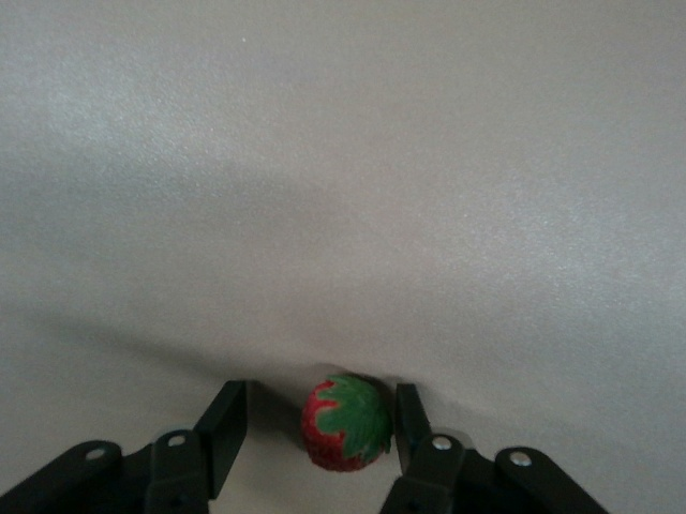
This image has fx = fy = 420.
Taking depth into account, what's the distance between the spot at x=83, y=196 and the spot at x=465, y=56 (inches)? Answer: 5.7 inches
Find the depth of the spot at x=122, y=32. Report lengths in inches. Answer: 5.7 inches
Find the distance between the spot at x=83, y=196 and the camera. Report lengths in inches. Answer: 5.9 inches
